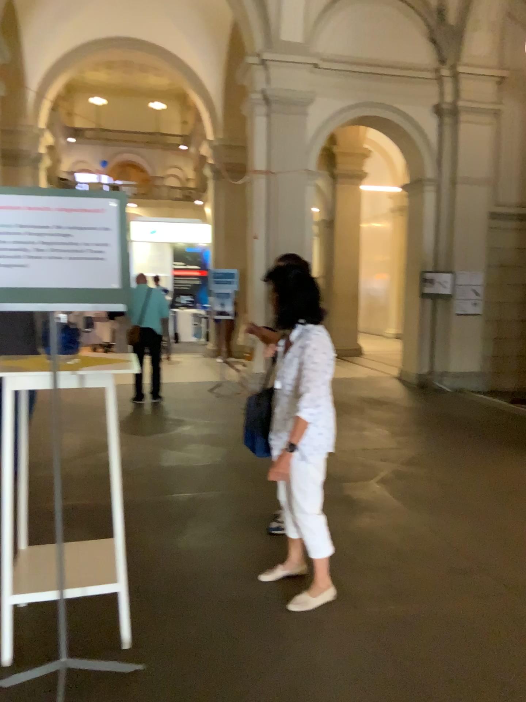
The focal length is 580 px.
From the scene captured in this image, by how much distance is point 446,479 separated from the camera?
457 cm

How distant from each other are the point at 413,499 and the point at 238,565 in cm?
159

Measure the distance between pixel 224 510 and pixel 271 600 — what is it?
1.23m

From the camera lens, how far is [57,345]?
2412 millimetres

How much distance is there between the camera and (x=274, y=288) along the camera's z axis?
262 cm

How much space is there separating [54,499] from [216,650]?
95cm

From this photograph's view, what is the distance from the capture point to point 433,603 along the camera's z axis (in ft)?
9.09

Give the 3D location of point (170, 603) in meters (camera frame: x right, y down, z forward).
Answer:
(-0.45, 1.20, 2.74)

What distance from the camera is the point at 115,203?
1.95 m

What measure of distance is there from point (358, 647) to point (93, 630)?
1139mm

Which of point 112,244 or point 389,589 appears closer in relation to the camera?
point 112,244

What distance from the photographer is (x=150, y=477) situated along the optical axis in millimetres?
4672

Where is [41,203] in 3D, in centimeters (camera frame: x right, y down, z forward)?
(-73, -48, 191)

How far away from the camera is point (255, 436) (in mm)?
2875

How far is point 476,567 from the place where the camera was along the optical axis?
3.15 metres

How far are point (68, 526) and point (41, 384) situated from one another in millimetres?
1618

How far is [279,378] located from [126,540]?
150 centimetres

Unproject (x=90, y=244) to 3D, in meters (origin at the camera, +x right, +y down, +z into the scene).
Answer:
(-0.58, -0.35, 1.95)

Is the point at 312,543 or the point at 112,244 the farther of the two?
the point at 312,543

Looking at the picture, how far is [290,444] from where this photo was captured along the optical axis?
8.65 ft
